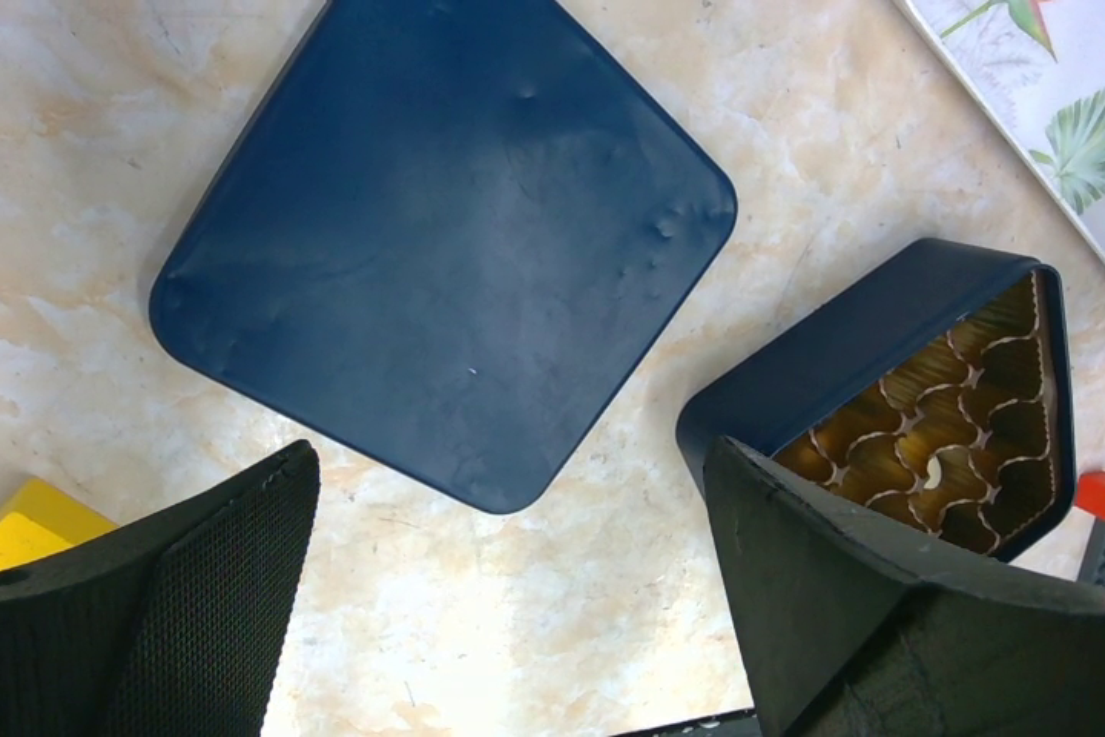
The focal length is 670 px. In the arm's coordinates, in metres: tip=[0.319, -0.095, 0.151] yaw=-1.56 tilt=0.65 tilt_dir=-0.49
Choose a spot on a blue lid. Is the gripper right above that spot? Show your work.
Blue lid: pixel (458, 234)
Spot straight below the gripper: (402, 325)
Error right in the image ~ 0.023 m
Error up in the image ~ 0.035 m
Image right, in the arm's axes = (cos(yaw), sin(yaw)) = (cos(-1.56), sin(-1.56)) = (0.011, -1.000)
Image up, in the arm's axes = (-sin(yaw), cos(yaw)) = (1.000, 0.011)
Move = error right * image right + error up * image up = 0.023 * (0.011, -1.000) + 0.035 * (1.000, 0.011) = (0.035, -0.023) m
New position = tip + move = (0.319, -0.095) + (0.035, -0.023) = (0.354, -0.118) m
Length of the move = sqrt(0.035**2 + (-0.023)**2) = 0.042 m
Lined up (within 0.02 m)? 0.042 >= 0.02, so no
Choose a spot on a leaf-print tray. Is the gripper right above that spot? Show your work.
Leaf-print tray: pixel (1048, 60)
Spot straight below the gripper: (402, 325)
Error right in the image ~ 0.328 m
Error up in the image ~ 0.110 m
Image right, in the arm's axes = (cos(yaw), sin(yaw)) = (cos(-1.56), sin(-1.56)) = (0.011, -1.000)
Image up, in the arm's axes = (-sin(yaw), cos(yaw)) = (1.000, 0.011)
Move = error right * image right + error up * image up = 0.328 * (0.011, -1.000) + 0.110 * (1.000, 0.011) = (0.114, -0.327) m
New position = tip + move = (0.319, -0.095) + (0.114, -0.327) = (0.433, -0.422) m
Length of the move = sqrt(0.114**2 + (-0.327)**2) = 0.346 m
Lined up (within 0.02 m)? 0.346 >= 0.02, so no
